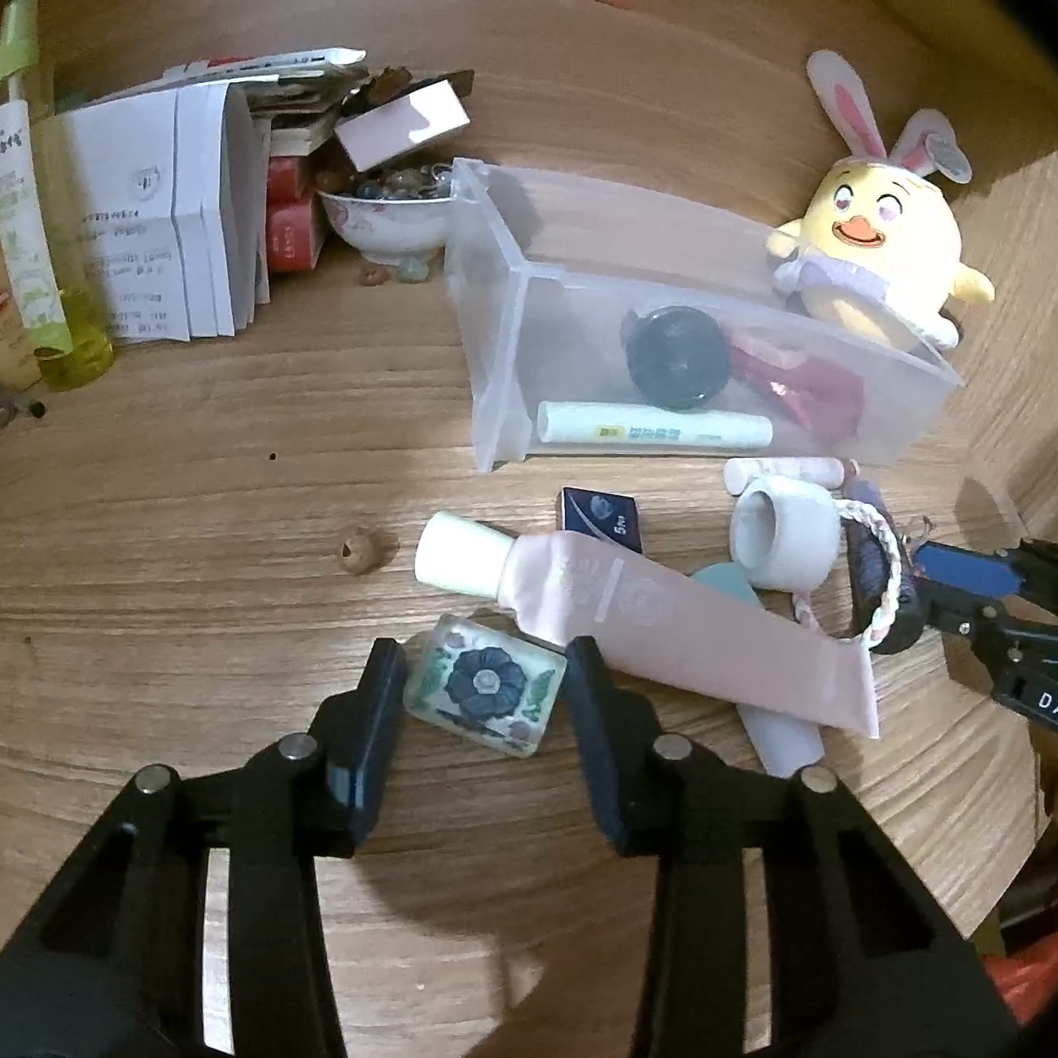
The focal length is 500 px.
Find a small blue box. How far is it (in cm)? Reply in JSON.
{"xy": [601, 518], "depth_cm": 16.2}
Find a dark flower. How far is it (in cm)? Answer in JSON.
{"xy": [487, 688], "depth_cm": 11.8}
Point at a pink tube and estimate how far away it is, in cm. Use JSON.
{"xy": [650, 619], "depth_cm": 12.2}
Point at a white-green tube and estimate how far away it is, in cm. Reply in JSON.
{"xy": [650, 430], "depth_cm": 18.1}
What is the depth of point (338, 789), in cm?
7.1
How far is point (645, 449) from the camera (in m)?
0.190
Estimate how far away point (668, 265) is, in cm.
27.3
